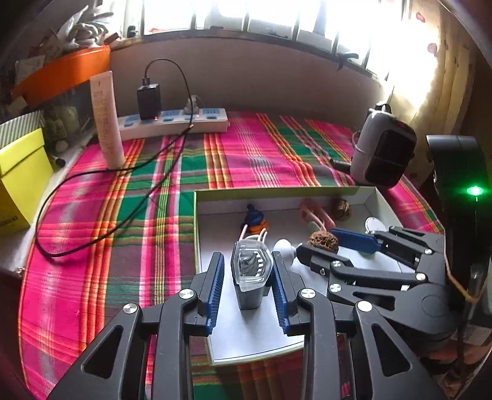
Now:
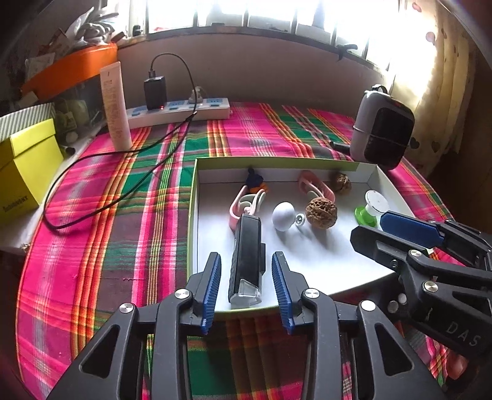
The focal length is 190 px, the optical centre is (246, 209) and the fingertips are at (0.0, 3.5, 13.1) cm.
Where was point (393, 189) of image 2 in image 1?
[389, 211]
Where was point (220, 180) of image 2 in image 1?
[219, 211]
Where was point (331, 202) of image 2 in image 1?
[332, 236]
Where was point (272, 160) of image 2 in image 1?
[273, 190]
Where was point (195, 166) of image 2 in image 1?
[194, 196]
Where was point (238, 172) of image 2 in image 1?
[238, 204]
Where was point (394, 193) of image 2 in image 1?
[390, 215]
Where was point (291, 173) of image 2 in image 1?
[292, 201]
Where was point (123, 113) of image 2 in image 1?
[115, 127]
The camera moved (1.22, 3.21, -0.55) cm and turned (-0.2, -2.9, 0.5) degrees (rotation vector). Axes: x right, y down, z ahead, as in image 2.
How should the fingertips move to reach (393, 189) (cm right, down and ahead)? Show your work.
Match in image 1: (389, 211)
Lens distortion: too large to triangulate
Depth by eye ≈ 18.9 cm
Right of the camera ≈ 18.9 cm
Down from the camera ≈ -2.5 cm
Offset = (right, down, depth) - fingertips = (18.9, -2.5, 18.9) - (0.0, 3.5, 13.1) = (18.9, -6.0, 5.8) cm
Between the fingers? no
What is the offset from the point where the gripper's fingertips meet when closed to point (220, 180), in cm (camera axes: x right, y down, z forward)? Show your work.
Match in image 1: (219, 211)
Lens distortion: small
Corrected for the turn = (219, 211) rotated by (0.2, 2.9, -0.5) degrees = (229, 211)
Disparity in y = 211 - 180 = 31 px
Pixels from centre = 211 - 209 = 2 px
Depth = (focal length · move down - pixels from centre · move ahead) / disparity = (190 · 3.21 - 2 · (-0.55)) / 31 = (609.9 - (-1.1)) / 31 = 611 / 31 = 19.7 cm
Right of the camera = (x - centre x) · depth / focal length = (220 - 246) · 19.7 / 190 = -2.7 cm
Down from the camera = (y - centre y) · depth / focal length = (180 - 209) · 19.7 / 190 = -3.0 cm
Offset = (right, down, depth) - fingertips = (-2.7, -3.0, 19.7) - (0.0, 3.5, 13.1) = (-2.7, -6.5, 6.6) cm
Between the fingers? no
